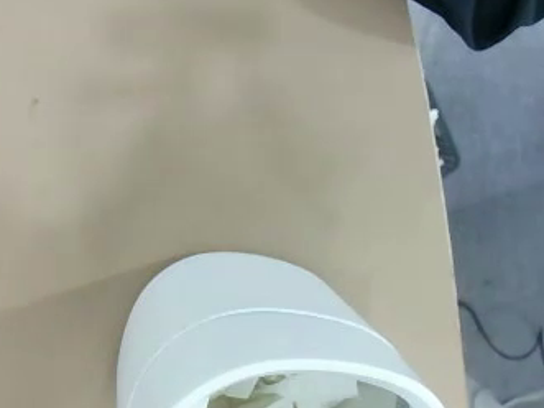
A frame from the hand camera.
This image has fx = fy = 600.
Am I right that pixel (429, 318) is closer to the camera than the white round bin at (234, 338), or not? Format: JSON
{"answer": false}
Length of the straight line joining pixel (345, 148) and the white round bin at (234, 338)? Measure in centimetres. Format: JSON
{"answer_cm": 14.8}
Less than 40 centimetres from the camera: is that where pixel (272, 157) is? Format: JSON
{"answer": true}
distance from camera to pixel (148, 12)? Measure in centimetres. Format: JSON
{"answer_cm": 28.5}
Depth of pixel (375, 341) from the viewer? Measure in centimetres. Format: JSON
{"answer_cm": 23.7}
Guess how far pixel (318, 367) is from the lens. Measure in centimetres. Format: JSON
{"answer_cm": 19.6}
